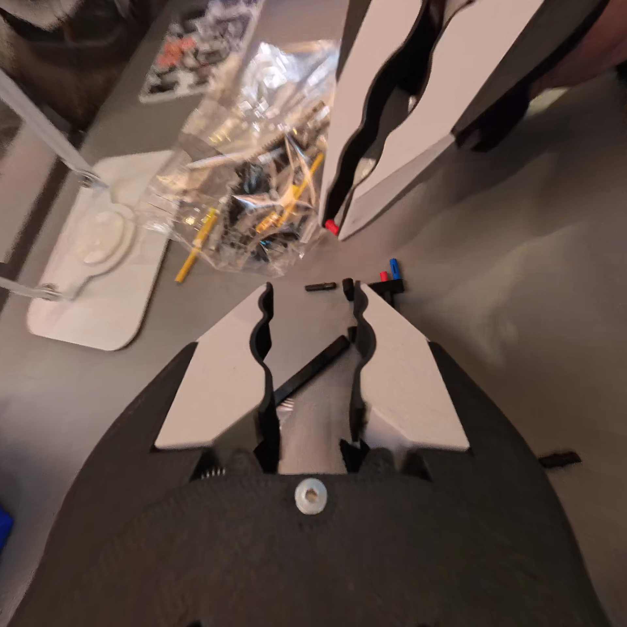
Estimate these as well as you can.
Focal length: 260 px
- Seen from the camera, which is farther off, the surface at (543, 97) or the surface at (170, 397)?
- the surface at (543, 97)
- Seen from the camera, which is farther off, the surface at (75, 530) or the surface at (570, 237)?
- the surface at (570, 237)
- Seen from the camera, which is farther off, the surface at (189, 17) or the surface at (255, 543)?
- the surface at (189, 17)
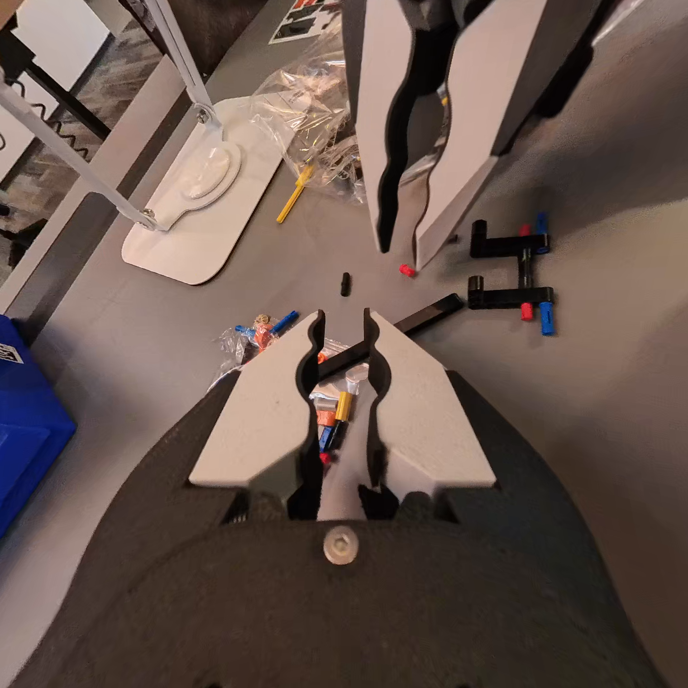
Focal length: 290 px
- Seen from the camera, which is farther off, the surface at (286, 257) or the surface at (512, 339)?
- the surface at (286, 257)
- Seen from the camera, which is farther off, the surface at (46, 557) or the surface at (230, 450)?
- the surface at (46, 557)
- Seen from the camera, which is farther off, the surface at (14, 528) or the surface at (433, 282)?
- the surface at (14, 528)
